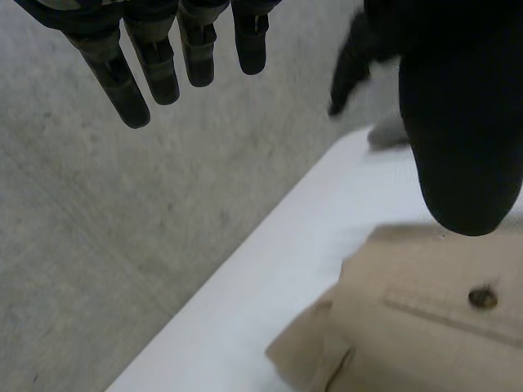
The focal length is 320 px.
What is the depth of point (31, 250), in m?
0.519
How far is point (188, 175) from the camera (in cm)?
67.7
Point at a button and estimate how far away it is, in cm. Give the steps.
Position in the image: (482, 298)
Edge pixels: (469, 302), (495, 294)
Apparent size = √((495 − 469)² + (302 − 294)²) = 27 px
Physical size ≈ 2.1 cm
Distance from the camera = focal length × physical size ÷ apparent size = 320 × 2.1 ÷ 27 = 24.9 cm
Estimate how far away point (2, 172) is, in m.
0.509
